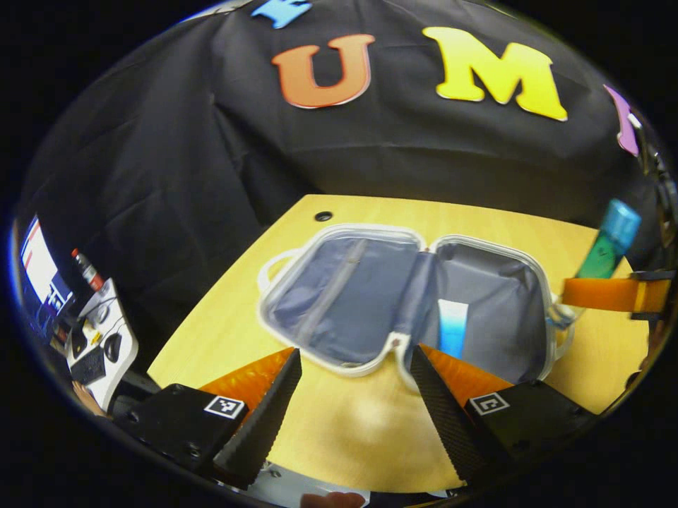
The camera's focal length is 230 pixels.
The spot at pixel (385, 150) has a depth from the camera of 0.501 metres.
Looking at the spot at pixel (194, 149) and the spot at pixel (431, 388), the camera sits closer to the spot at pixel (431, 388).
The 3D distance between the spot at pixel (430, 300) and the spot at pixel (234, 363) comes to 0.309 metres.
The spot at pixel (440, 286) sits 0.313 metres from the camera.
The camera depth at the spot at pixel (430, 300) is 0.273 metres.
